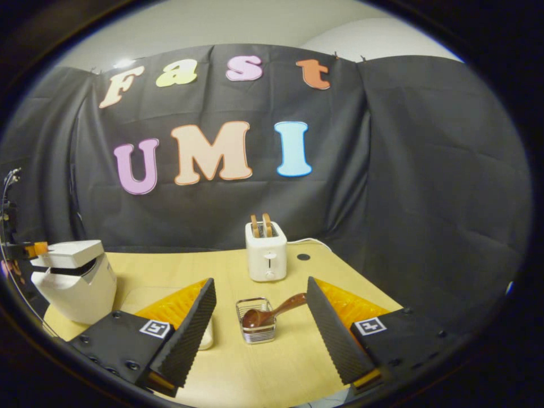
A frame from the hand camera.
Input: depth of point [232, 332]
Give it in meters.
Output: 0.328 m from the camera.
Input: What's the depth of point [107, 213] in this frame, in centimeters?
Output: The camera is 63.5 cm from point [107, 213].
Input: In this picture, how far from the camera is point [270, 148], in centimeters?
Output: Its depth is about 84.9 cm.
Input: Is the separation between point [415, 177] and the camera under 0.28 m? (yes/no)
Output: no
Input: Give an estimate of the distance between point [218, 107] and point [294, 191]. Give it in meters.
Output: Around 0.607 m, point to point.
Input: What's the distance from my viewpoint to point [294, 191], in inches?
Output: Estimated at 34.8 in.
